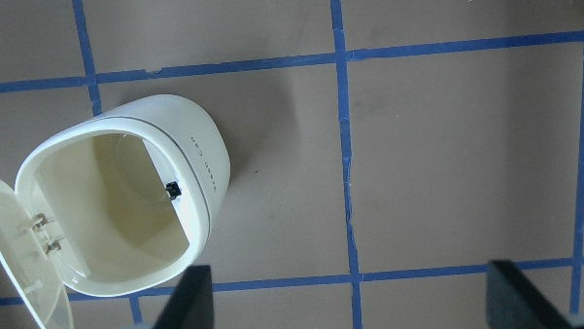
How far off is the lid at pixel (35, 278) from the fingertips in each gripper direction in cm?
Left by 19.6 cm, then down by 6.5 cm, then forward by 13.0 cm
